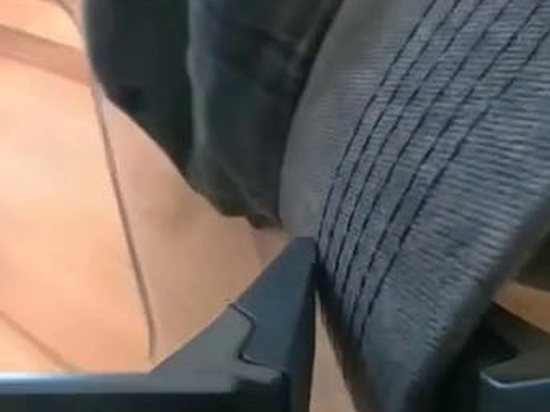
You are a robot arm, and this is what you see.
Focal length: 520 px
Can you tell how far point 451,390 is from the camera in inches? Leave out the unit.
2.7

Checking: how far is point 135,204 from point 61,222 in inches? Leave out the unit.
2.2

If I'm looking through this camera, how far away is point 66,116 in inches? Leave out the unit.
14.1

